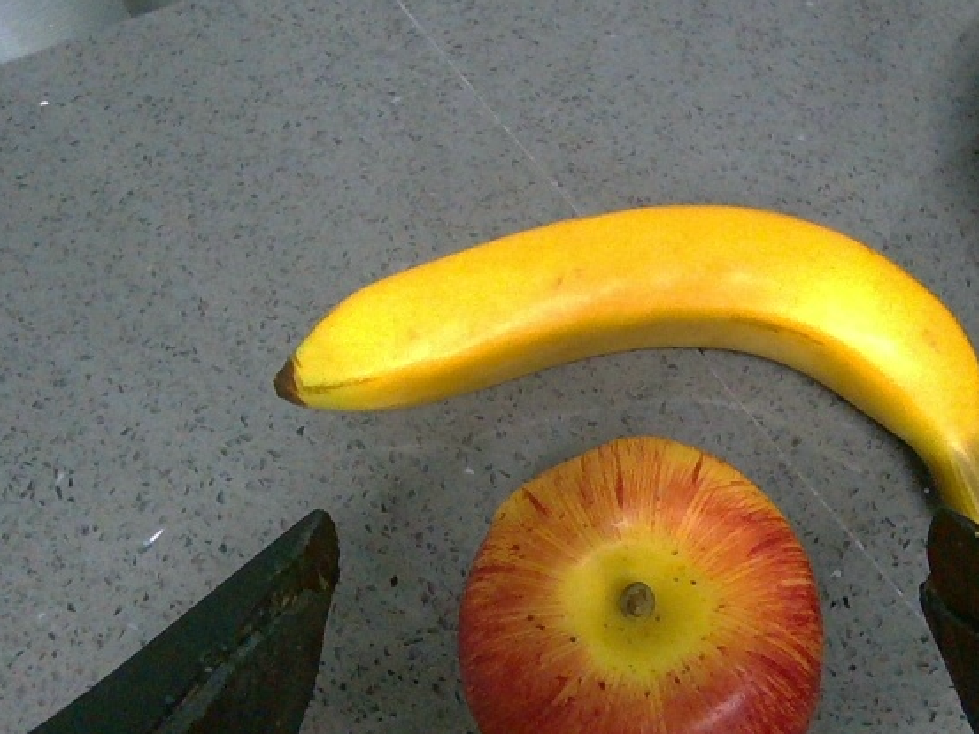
If you ran np.flipud on the photo, which side would the banana appear on, right or left?
Options: right | left
Answer: right
Would a small leftward step of the gripper, as seen by the wrist camera, shrink its side-to-side gap to the banana?
Options: no | yes
Answer: no
